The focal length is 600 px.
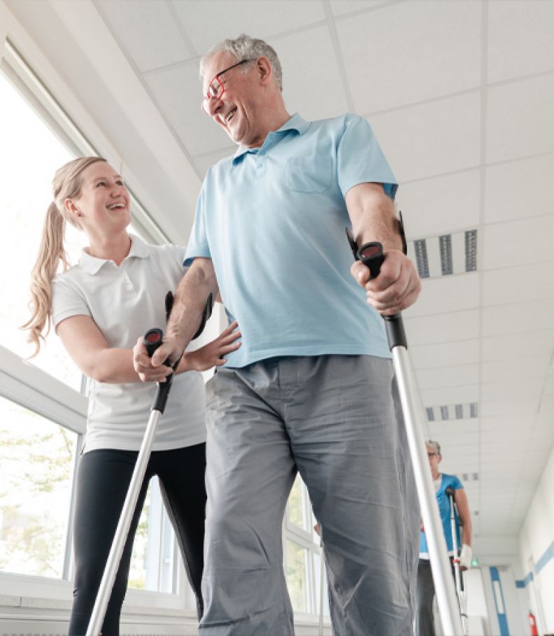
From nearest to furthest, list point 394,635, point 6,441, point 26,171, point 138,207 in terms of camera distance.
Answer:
point 394,635, point 6,441, point 26,171, point 138,207

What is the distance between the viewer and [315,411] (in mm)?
1202

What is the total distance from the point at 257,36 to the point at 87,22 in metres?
0.83

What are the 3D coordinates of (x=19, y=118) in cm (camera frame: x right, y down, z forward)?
(-121, -94, 283)

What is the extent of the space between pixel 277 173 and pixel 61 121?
217 cm

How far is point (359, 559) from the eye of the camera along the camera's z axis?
43.8 inches

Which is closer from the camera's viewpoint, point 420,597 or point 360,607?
point 360,607

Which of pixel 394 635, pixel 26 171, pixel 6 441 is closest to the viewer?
pixel 394 635

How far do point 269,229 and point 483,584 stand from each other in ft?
62.5

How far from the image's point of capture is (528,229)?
15.2 feet

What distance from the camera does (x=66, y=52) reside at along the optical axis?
299cm

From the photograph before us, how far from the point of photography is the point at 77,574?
4.54 ft

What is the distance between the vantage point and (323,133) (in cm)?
143

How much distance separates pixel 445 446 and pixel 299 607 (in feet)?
14.2

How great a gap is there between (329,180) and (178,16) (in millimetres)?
2042

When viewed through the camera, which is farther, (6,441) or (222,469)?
(6,441)

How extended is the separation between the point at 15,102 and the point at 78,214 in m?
1.34

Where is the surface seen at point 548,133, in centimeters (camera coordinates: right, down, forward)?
(170, -115, 374)

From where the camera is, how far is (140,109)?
3434 mm

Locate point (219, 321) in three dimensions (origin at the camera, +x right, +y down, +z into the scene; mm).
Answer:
(-420, 26, 4414)

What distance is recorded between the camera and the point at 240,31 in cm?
304

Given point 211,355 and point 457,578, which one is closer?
point 211,355

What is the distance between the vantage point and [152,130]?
358 cm
